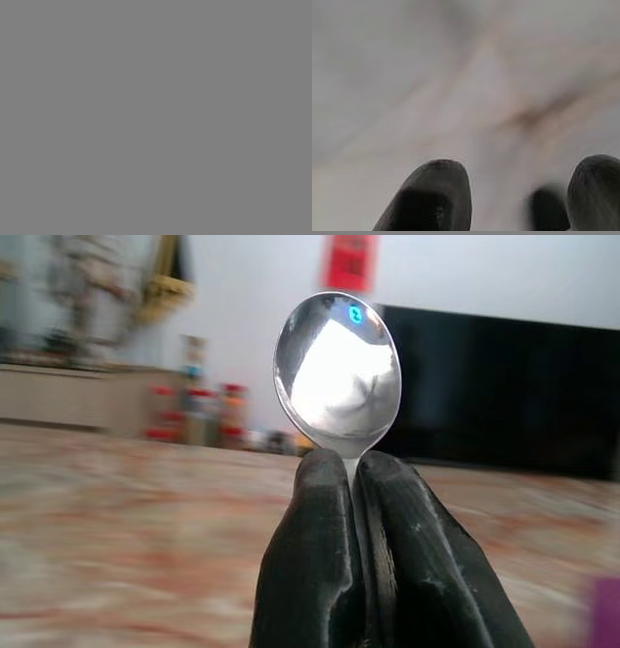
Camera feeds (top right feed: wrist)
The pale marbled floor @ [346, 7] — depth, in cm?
around 77.8cm

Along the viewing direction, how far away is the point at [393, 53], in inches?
around 29.4in

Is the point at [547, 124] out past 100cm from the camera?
no

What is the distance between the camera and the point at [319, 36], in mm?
around 777mm

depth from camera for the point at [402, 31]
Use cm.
around 75.2cm

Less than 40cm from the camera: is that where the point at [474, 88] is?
no

